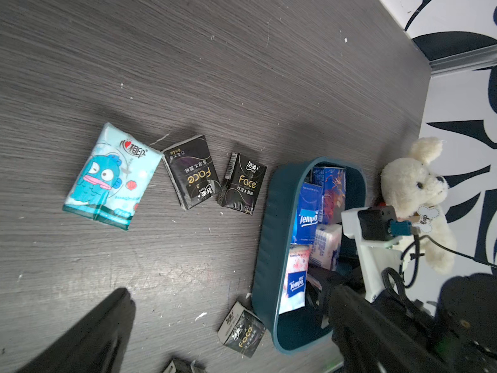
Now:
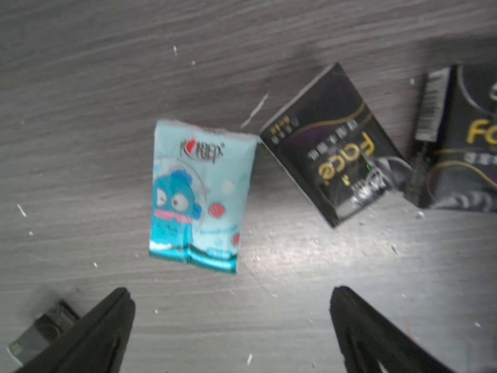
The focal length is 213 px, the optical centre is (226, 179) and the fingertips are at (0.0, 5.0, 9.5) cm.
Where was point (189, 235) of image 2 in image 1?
[105, 198]
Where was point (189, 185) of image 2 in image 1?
[118, 166]
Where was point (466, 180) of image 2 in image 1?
[236, 196]
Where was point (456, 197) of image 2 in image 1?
[233, 203]
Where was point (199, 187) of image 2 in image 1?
[125, 169]
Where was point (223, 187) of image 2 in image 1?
[140, 173]
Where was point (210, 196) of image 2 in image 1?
[130, 176]
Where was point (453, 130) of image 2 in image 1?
[235, 176]
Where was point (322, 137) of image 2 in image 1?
[192, 164]
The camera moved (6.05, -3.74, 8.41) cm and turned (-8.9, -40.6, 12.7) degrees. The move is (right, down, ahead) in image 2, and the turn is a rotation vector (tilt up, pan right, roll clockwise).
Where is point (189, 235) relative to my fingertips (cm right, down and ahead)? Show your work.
Same point in image 1: (105, 198)
Lens distortion: small
With the camera's turn undone = (105, 198) rotated by (8.9, 40.6, -12.7) degrees = (269, 170)
Parallax in x = 269 − 189 = 80 px
Pixels from centre = 269 − 226 = 43 px
Depth = (focal length × move right − pixels from centre × move ahead) ÷ parallax = (213 × 6.05 − 43 × 8.41) ÷ 80 = (1288.65 − 361.63) ÷ 80 = 927.02 ÷ 80 = 11.6 cm
Right of the camera ≈ -2.0 cm
Down from the camera ≈ 2.8 cm
Offset = (right, down, depth) − fingertips = (-2.0, 2.8, 11.6) − (0.0, 5.0, 9.5) = (-2.0, -2.2, 2.1) cm
Between the fingers? no
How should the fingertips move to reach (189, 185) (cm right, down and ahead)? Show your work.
Same point in image 1: (118, 166)
Lens distortion: small
With the camera's turn undone = (118, 166) rotated by (8.9, 40.6, -12.7) degrees = (273, 140)
Parallax in x = 273 − 189 = 84 px
Pixels from centre = 273 − 226 = 47 px
Depth = (focal length × move right − pixels from centre × move ahead) ÷ parallax = (213 × 6.05 − 47 × 8.41) ÷ 84 = (1288.65 − 395.27) ÷ 84 = 893.38 ÷ 84 = 10.6 cm
Right of the camera = (x − centre x) × depth ÷ focal length = (189 − 226) × 10.6 ÷ 213 = -1.8 cm
Down from the camera = (y − centre y) × depth ÷ focal length = (185 − 179) × 10.6 ÷ 213 = 0.3 cm
Offset = (right, down, depth) − fingertips = (-1.8, 0.3, 10.6) − (0.0, 5.0, 9.5) = (-1.8, -4.7, 1.1) cm
Between the fingers? no
